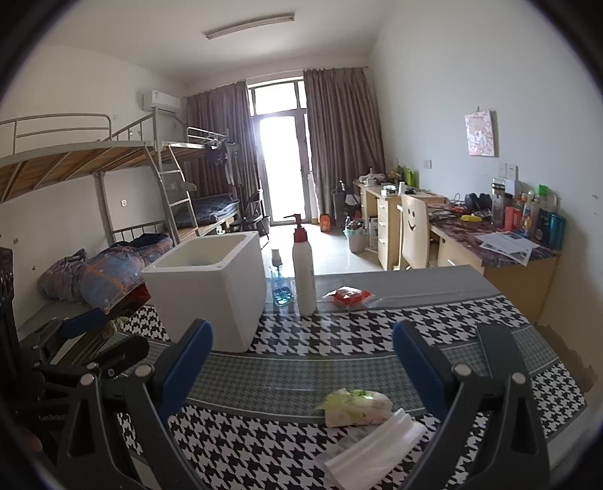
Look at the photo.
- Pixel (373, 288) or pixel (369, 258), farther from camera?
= pixel (369, 258)
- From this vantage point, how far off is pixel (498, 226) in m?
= 0.83
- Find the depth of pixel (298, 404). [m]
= 0.26
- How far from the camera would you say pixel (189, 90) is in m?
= 3.09
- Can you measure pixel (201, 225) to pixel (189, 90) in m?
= 2.78
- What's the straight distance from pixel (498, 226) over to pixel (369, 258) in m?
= 1.68
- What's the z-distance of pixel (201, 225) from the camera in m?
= 2.95
